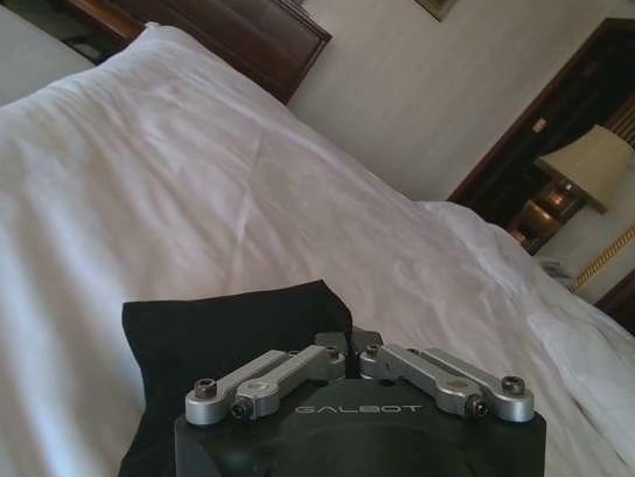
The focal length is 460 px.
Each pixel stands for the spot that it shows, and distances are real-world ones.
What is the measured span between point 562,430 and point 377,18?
2.952 m

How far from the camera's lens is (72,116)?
0.560 meters

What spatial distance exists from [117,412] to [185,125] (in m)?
0.557

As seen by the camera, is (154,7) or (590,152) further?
(154,7)

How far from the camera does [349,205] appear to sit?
3.129ft

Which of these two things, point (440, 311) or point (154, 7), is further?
point (154, 7)

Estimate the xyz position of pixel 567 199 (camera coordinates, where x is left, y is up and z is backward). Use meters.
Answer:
(-1.310, 0.205, -2.389)

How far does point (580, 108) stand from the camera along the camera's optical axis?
3.298 metres

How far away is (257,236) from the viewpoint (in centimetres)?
58.0

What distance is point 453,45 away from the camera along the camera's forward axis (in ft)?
10.476

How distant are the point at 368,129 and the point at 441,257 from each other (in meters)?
2.493

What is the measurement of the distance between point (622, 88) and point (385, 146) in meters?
1.692

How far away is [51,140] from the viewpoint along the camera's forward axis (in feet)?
1.582

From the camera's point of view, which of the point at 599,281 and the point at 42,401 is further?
the point at 599,281

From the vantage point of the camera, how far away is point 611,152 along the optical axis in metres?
2.167

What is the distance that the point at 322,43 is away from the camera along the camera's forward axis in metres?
2.684

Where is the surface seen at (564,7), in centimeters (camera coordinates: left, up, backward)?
(-170.5, 159.4, -313.3)

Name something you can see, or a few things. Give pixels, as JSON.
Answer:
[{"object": "black fabric", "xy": [236, 322]}]
